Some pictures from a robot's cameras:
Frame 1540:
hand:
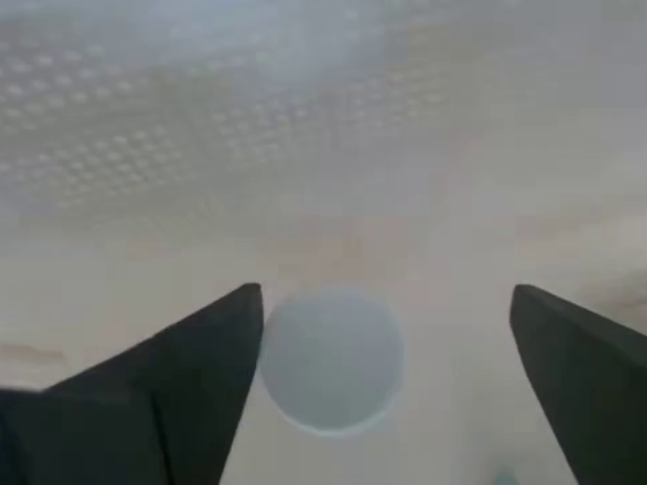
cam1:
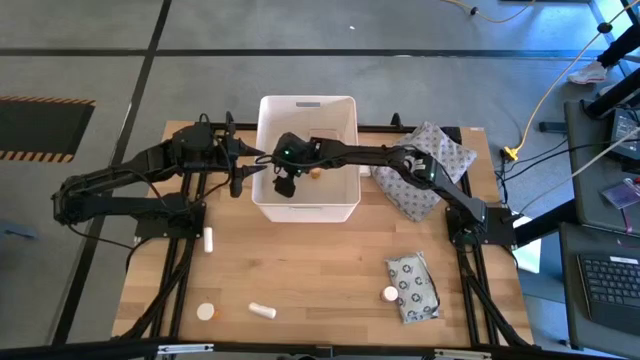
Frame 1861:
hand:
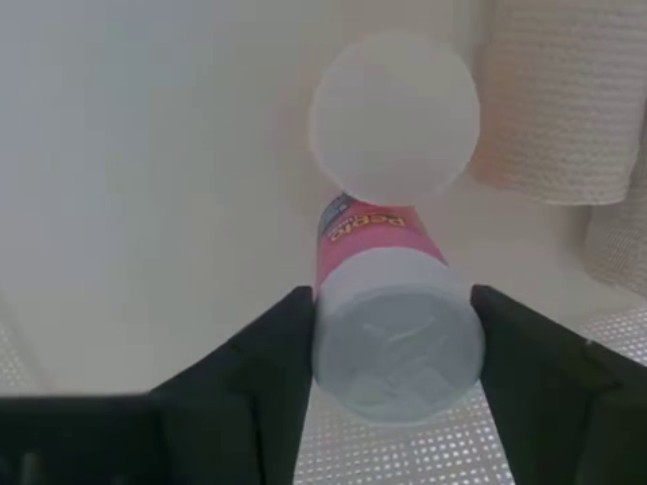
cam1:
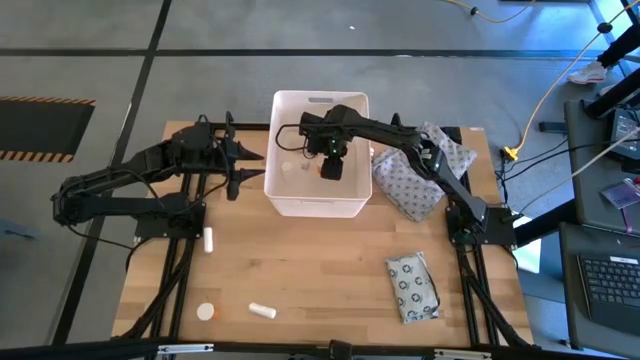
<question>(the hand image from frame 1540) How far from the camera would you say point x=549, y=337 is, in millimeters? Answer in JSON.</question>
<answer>{"result_mm": 83}</answer>
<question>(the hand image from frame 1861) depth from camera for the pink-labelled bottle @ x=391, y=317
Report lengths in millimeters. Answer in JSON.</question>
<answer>{"result_mm": 80}</answer>
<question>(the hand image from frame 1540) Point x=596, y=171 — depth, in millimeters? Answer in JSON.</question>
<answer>{"result_mm": 174}</answer>
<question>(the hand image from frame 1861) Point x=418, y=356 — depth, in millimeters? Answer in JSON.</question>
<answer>{"result_mm": 82}</answer>
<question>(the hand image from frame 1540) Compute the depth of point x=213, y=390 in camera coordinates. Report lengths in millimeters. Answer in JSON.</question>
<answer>{"result_mm": 80}</answer>
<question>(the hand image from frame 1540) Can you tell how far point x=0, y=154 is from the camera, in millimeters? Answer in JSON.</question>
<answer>{"result_mm": 206}</answer>
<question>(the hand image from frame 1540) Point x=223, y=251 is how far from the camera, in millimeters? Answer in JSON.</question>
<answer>{"result_mm": 181}</answer>
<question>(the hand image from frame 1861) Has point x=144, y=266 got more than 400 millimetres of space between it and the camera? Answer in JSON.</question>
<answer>{"result": false}</answer>
